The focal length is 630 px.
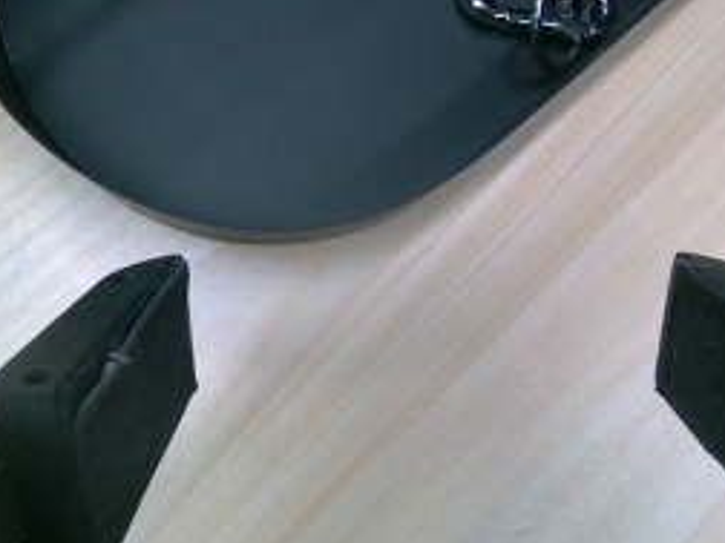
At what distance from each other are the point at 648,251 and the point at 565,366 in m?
0.044

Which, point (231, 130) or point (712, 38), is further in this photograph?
point (712, 38)

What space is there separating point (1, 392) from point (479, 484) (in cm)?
14.0

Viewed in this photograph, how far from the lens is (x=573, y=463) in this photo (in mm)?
180

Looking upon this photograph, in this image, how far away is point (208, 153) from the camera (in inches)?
6.81

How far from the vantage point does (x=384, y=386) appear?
174 millimetres

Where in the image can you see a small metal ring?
[533, 1]

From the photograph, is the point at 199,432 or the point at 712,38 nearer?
the point at 199,432

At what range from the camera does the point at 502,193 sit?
18.4 centimetres

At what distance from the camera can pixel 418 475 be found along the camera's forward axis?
17.4cm

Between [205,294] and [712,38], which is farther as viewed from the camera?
[712,38]

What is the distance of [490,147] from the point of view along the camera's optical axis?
17.5 centimetres

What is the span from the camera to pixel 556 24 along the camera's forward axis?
0.599 ft

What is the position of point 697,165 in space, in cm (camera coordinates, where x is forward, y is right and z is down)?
(19.4, 10.5, -3.4)

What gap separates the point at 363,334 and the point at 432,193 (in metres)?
0.045

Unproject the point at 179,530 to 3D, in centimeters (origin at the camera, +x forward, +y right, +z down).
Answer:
(16.4, -4.7, 6.7)

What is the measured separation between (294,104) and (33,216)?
0.076 m

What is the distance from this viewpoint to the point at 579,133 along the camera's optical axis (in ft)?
0.619
